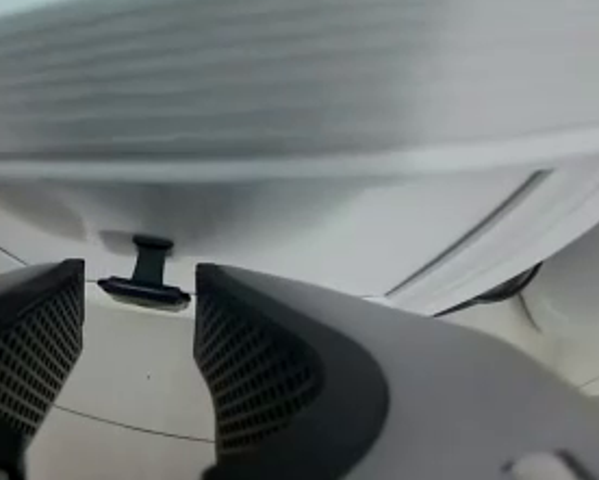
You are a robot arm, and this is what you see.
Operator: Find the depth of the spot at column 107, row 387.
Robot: 0.548 m
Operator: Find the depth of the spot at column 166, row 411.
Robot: 0.556 m
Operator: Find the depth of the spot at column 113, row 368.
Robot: 0.560 m
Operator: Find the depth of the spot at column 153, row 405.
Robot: 0.555 m
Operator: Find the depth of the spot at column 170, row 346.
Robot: 0.591 m
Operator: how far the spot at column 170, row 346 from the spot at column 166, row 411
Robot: 0.113 m
